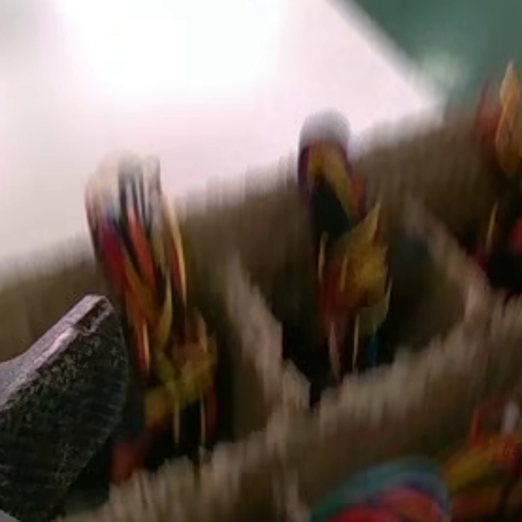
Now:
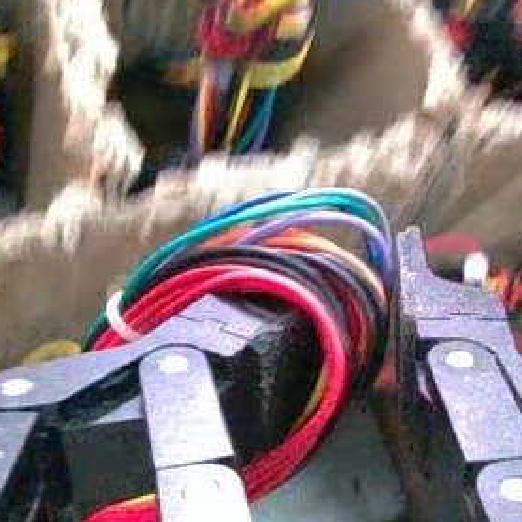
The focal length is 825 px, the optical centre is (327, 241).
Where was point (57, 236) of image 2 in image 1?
[274, 452]
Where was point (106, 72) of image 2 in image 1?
[278, 344]
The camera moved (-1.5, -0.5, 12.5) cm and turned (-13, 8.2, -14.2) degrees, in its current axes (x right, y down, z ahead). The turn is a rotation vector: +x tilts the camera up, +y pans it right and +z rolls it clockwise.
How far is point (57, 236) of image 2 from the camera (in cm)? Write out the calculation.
Match in image 1: (274, 452)
Lens distortion: small
With the camera's turn undone = (274, 452) rotated by (13, -8.2, 14.2) degrees = (130, 231)
Shift in x = 130 - 57 = 73 px
Pixels from centre = 130 - 327 = -197 px
Depth = (focal length × move right - pixels from centre × move ahead) / shift = (825 × (-1.5) - (-197) × 12.5) / 73 = (-1237.5 - (-2462.5)) / 73 = 1225 / 73 = 16.8 cm
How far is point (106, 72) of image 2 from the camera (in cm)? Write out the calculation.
Match in image 1: (278, 344)
Lens distortion: small
With the camera's turn undone = (278, 344) rotated by (13, -8.2, 14.2) degrees = (157, 127)
Shift in y = 127 - 72 = 55 px
Pixels from centre = 127 - 241 = -114 px
Depth = (focal length × move down - pixels from centre × move ahead) / shift = (825 × (-0.5) - (-114) × 12.5) / 55 = (-412.5 - (-1425)) / 55 = 1012.5 / 55 = 18.4 cm
